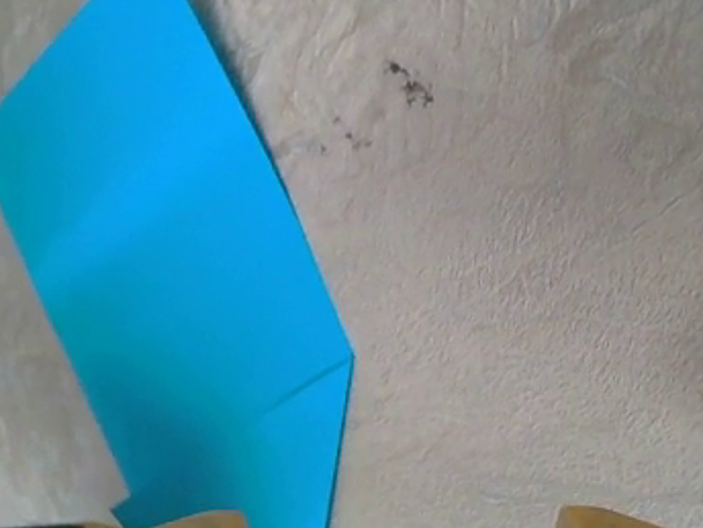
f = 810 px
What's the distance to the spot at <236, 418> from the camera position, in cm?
19.2 cm
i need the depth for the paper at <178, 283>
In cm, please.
19.9 cm
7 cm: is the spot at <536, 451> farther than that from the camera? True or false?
true
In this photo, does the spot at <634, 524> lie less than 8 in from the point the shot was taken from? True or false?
true
